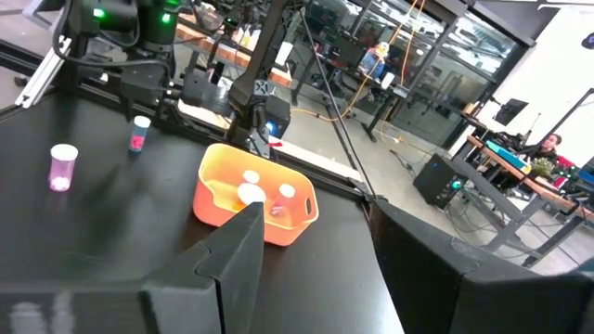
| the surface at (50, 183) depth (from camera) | 392 mm. |
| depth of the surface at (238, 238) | 76 mm. |
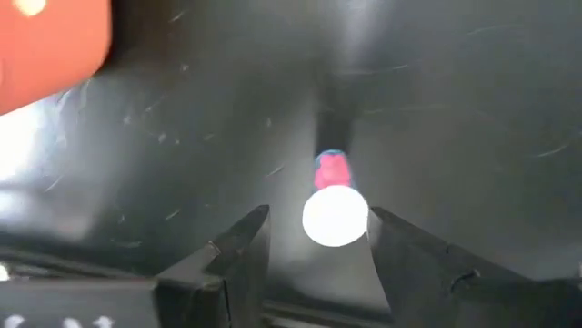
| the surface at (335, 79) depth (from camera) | 168 mm. |
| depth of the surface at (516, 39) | 154 mm. |
